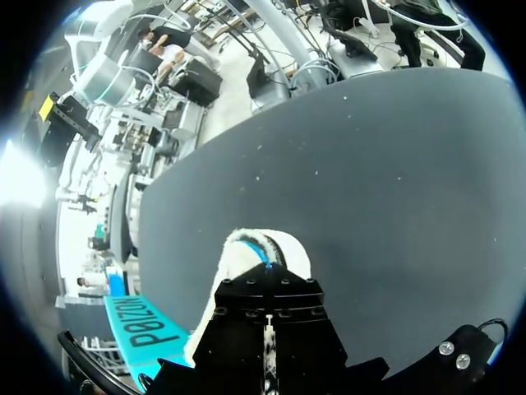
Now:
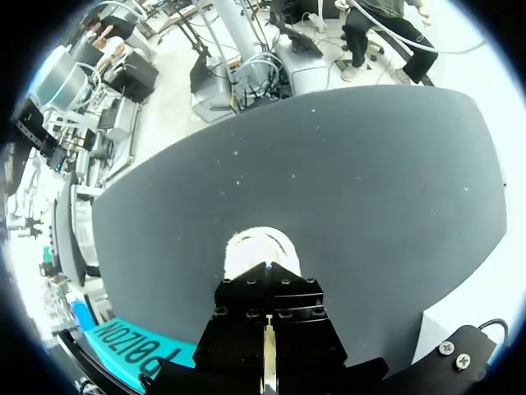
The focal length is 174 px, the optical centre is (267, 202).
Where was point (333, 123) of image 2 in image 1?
[369, 112]
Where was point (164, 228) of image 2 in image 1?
[193, 218]
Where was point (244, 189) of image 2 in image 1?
[266, 185]
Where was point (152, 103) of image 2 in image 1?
[217, 108]
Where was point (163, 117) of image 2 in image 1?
[227, 121]
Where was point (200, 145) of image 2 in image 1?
[233, 140]
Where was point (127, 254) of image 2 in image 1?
[161, 238]
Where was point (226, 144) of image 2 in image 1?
[256, 139]
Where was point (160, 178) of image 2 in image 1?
[197, 171]
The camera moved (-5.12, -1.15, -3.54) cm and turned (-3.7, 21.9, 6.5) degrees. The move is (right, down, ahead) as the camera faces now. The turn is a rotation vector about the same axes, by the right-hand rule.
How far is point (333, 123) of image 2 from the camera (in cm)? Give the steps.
Match in image 1: (369, 112)
Lens distortion: too large to triangulate
Estimated depth ~ 20.7 cm
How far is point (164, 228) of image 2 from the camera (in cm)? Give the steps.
Match in image 1: (193, 218)
Lens distortion: too large to triangulate
Estimated depth ~ 25.4 cm
